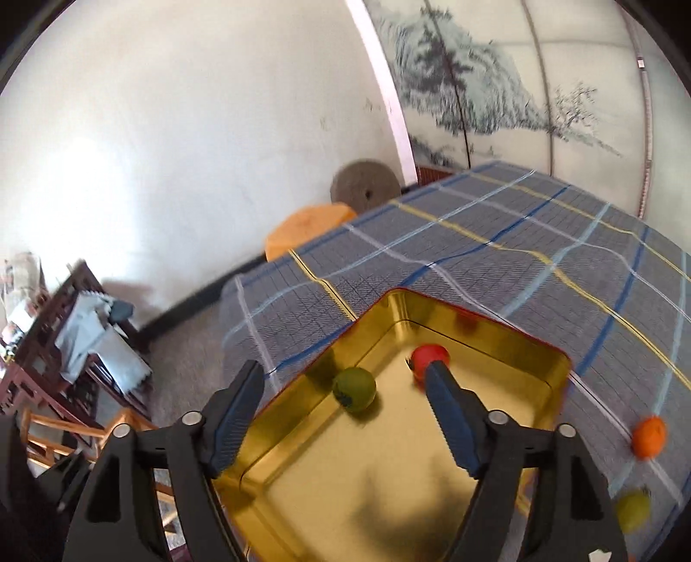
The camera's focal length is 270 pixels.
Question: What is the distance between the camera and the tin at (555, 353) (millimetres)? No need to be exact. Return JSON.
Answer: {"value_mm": 144}

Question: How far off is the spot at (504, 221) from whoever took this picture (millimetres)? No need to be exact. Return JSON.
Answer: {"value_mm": 351}

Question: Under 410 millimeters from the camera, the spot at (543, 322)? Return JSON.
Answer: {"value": true}

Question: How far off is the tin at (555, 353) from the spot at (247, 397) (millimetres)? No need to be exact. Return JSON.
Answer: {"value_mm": 196}

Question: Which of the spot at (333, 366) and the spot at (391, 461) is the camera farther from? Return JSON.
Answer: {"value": "spot at (333, 366)"}

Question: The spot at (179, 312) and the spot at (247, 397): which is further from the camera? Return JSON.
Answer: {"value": "spot at (179, 312)"}

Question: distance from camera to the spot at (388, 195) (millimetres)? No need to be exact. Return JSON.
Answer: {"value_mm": 1633}

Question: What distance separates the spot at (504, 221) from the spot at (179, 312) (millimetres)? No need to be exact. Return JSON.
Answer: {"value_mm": 1810}

